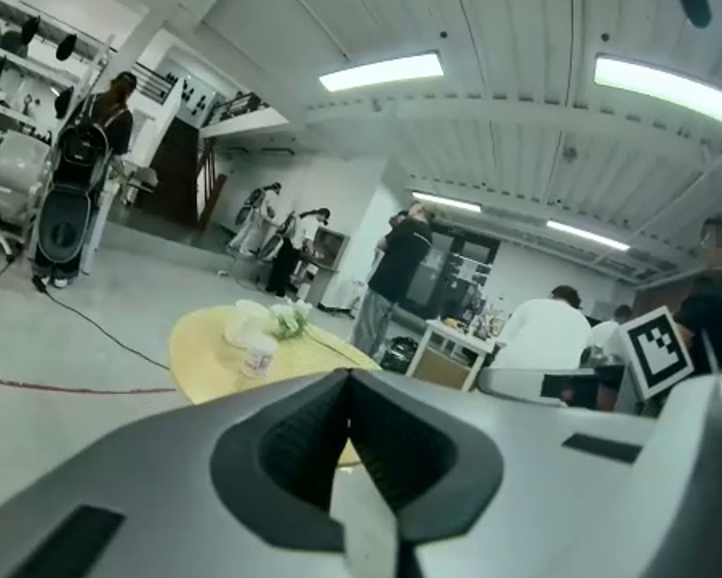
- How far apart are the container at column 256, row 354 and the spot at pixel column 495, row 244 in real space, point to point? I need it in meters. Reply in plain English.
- The actual distance between the container at column 256, row 354 and the spot at pixel column 495, row 244 is close to 5.4 m.
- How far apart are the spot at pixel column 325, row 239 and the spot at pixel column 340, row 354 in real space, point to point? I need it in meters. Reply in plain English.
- The actual distance between the spot at pixel column 325, row 239 and the spot at pixel column 340, row 354 is close to 3.5 m.
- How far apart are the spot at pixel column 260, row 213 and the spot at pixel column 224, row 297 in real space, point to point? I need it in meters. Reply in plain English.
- The actual distance between the spot at pixel column 260, row 213 and the spot at pixel column 224, row 297 is close to 1.9 m.
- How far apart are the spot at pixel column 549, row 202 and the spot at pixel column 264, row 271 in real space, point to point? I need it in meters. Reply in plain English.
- The actual distance between the spot at pixel column 549, row 202 and the spot at pixel column 264, row 271 is close to 4.6 m.
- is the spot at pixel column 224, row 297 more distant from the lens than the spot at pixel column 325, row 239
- nope
